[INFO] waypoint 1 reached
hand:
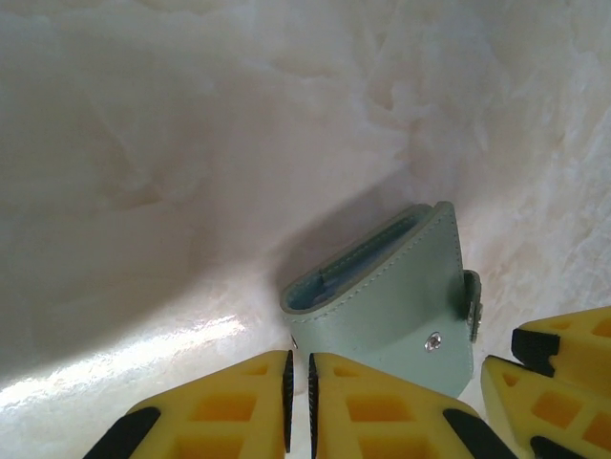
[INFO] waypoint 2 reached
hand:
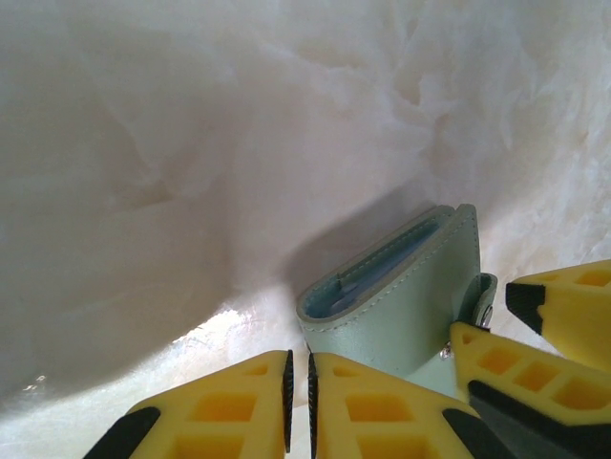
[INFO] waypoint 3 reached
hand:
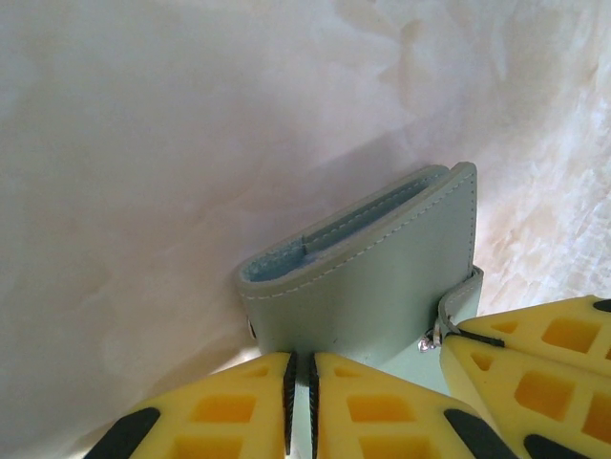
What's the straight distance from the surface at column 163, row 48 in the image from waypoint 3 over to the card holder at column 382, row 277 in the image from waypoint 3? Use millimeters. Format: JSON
{"estimate_mm": 68}
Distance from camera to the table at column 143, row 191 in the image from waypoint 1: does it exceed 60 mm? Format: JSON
{"estimate": true}
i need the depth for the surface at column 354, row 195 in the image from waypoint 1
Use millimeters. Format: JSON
{"estimate_mm": 134}
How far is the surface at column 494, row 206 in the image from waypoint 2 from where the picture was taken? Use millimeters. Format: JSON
{"estimate_mm": 174}
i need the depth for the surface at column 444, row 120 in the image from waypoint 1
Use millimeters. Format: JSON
{"estimate_mm": 152}
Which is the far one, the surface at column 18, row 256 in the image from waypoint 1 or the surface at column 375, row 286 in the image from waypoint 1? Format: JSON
{"estimate": "surface at column 375, row 286 in the image from waypoint 1"}
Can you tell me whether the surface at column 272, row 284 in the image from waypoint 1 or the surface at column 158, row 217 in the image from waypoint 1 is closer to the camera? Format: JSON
{"estimate": "surface at column 158, row 217 in the image from waypoint 1"}
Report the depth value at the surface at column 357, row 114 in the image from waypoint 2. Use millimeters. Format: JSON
{"estimate_mm": 110}
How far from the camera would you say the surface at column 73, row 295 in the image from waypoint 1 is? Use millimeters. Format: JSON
{"estimate_mm": 89}
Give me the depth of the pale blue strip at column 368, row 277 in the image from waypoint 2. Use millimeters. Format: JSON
{"estimate_mm": 123}
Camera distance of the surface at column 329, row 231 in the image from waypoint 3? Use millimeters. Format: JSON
{"estimate_mm": 98}
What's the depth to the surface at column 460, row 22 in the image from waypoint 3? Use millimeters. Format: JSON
{"estimate_mm": 108}
